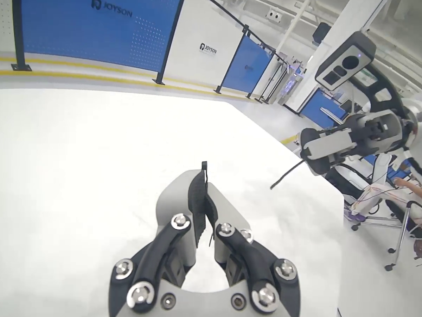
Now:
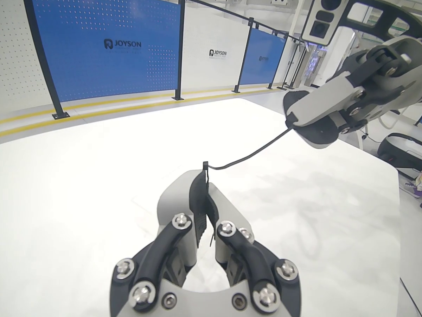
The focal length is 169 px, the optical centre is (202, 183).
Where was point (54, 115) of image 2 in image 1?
[13, 65]
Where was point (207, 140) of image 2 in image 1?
[200, 136]
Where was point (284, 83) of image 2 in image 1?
[261, 96]
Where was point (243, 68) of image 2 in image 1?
[229, 72]
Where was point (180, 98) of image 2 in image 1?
[161, 82]
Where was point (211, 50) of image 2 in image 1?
[202, 44]
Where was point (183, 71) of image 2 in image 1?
[170, 56]
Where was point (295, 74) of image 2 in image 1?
[272, 91]
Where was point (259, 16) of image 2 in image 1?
[251, 24]
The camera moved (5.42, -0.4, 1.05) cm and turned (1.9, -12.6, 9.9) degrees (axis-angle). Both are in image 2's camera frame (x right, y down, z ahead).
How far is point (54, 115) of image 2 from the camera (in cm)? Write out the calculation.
In image 1: (13, 65)
Lens distortion: too large to triangulate
Depth ≈ 161.3 cm
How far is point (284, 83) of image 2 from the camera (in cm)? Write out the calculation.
In image 1: (261, 96)
Lens distortion: small
Corrected for the turn = (261, 96) rotated by (-1.9, 12.6, -9.9) degrees = (288, 82)
Shift in x = 288 - 284 = 4 px, too small to triangulate
Depth ≈ 407.1 cm
